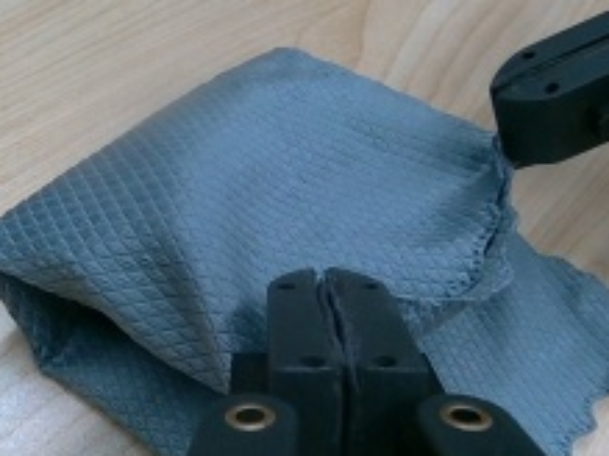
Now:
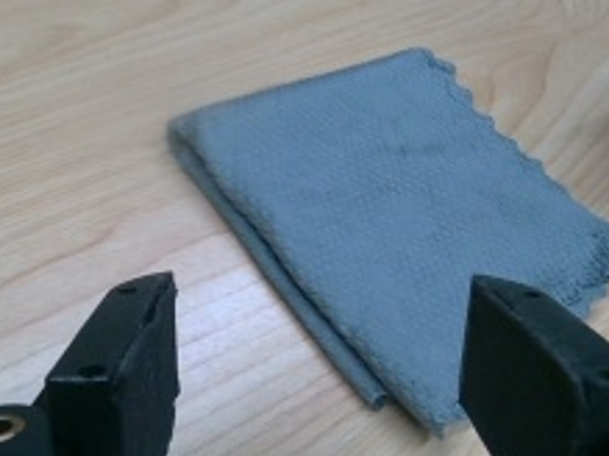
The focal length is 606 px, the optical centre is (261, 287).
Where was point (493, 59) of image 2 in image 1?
[300, 20]
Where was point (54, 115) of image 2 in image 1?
out of view
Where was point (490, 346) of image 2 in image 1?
on the gripper
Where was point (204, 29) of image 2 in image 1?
out of view
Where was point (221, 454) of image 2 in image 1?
out of view
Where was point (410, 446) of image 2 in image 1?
out of view
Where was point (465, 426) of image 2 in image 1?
out of view
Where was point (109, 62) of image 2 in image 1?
out of view
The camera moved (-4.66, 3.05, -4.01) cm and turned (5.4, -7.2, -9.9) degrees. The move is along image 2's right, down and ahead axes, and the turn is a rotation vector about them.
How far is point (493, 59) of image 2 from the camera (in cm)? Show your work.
Match in image 1: (300, 20)
Lens distortion: small
With the camera's turn undone = (300, 20) rotated by (-5.4, 7.2, 9.9) degrees = (415, 98)
Disparity in x = 415 - 493 = -78 px
Pixels from centre = 415 - 261 = 154 px
Depth = (focal length * move right - pixels from centre * move ahead) / disparity = (606 * (-4.66) - 154 * (-4.01)) / (-78) = (-2823.96 - (-617.54)) / (-78) = -2206.42 / (-78) = 28.3 cm
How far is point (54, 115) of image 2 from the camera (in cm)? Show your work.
Match in image 1: out of view, so can't triangulate
Depth ≈ 20.1 cm
